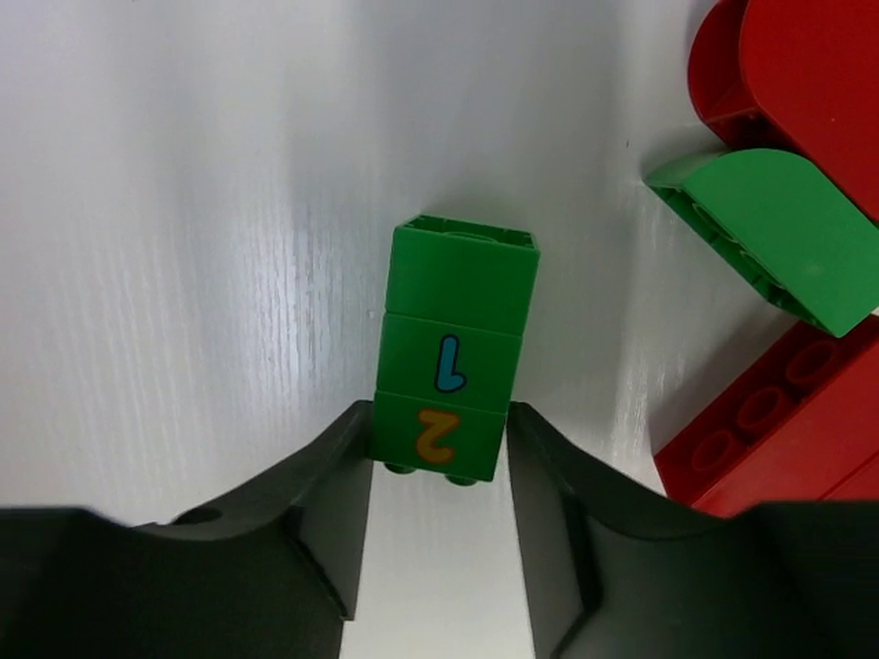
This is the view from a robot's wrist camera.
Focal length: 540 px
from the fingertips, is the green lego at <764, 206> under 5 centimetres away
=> no
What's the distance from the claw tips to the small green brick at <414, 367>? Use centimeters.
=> 2.9 centimetres
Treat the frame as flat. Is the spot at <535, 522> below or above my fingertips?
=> below
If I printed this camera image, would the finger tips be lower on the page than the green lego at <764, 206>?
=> yes
